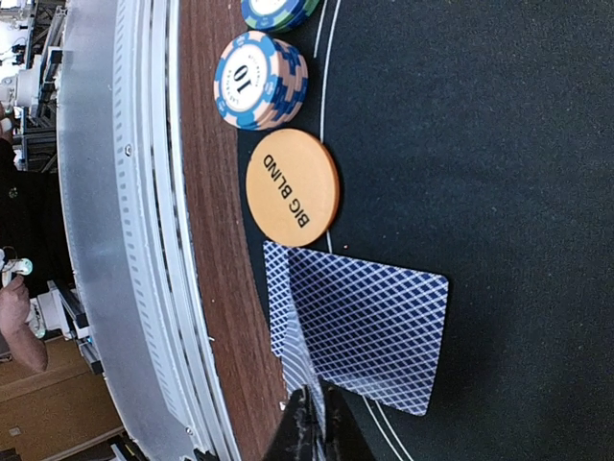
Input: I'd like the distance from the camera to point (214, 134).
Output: 0.166 meters.
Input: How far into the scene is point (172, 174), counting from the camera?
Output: 0.204 meters.
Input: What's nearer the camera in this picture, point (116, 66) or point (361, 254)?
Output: Point (361, 254).
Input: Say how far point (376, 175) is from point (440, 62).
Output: 0.044 meters.
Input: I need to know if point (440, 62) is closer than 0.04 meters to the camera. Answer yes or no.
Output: No.
